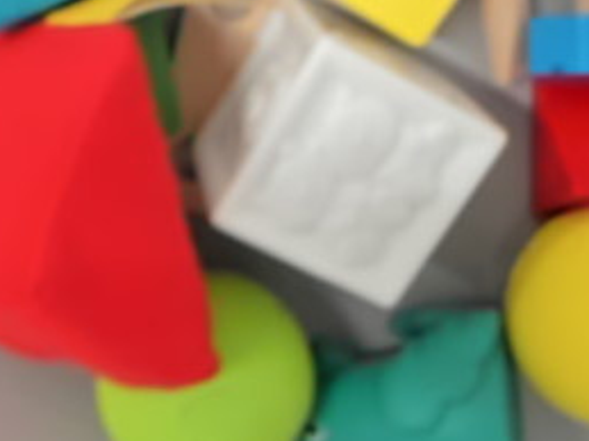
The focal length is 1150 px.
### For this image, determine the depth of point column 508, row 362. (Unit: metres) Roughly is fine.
approximately 0.34 metres

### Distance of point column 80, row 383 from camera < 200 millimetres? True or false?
false

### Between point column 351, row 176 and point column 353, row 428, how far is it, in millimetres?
approximately 84 millimetres

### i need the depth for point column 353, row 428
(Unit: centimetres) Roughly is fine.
approximately 33 centimetres

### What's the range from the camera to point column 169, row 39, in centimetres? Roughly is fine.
approximately 32 centimetres

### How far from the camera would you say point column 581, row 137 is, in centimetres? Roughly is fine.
approximately 32 centimetres

